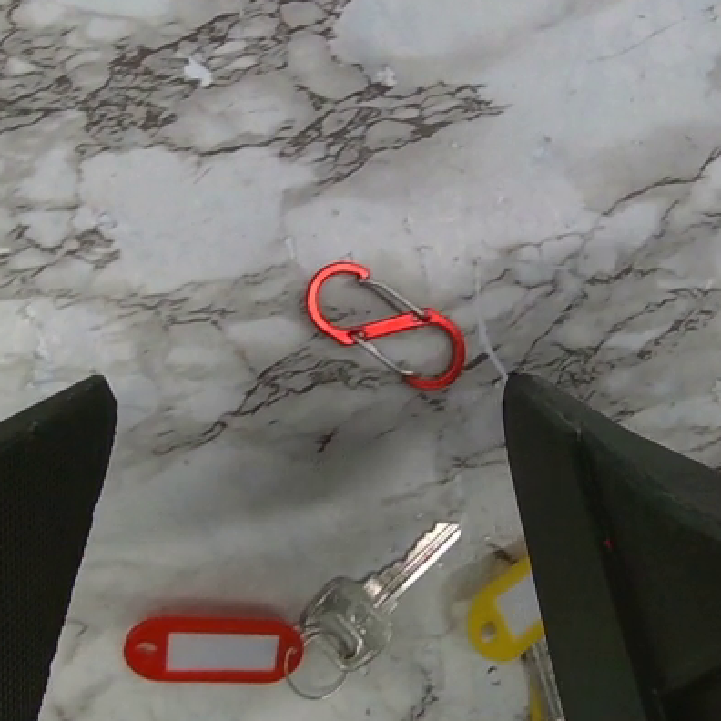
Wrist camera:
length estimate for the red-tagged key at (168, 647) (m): 0.05
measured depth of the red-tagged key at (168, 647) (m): 0.19
